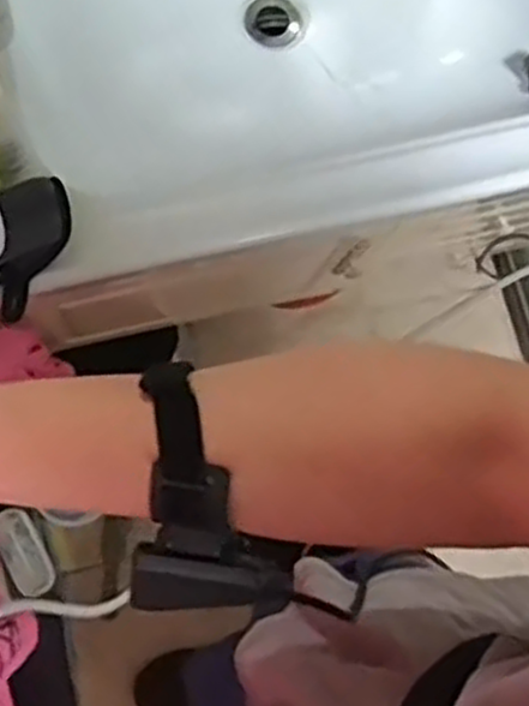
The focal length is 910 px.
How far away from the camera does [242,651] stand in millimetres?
579

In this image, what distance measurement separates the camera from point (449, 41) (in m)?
0.973

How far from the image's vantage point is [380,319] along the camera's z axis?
1681 mm

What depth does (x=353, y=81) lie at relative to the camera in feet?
3.303

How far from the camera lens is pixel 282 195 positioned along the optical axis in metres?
0.827

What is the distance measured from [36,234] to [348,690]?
0.405m

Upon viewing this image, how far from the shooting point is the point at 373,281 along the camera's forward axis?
159.3cm

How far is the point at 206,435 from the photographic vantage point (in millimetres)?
410

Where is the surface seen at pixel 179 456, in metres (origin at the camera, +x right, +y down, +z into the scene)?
(-0.039, 0.045, 0.408)

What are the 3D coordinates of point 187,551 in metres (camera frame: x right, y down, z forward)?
(-0.038, 0.093, 0.439)

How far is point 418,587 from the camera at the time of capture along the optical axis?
552mm

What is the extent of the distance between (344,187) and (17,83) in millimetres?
308

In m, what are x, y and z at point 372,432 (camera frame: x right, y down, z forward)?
(0.042, 0.031, 0.381)

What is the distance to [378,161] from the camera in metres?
0.842
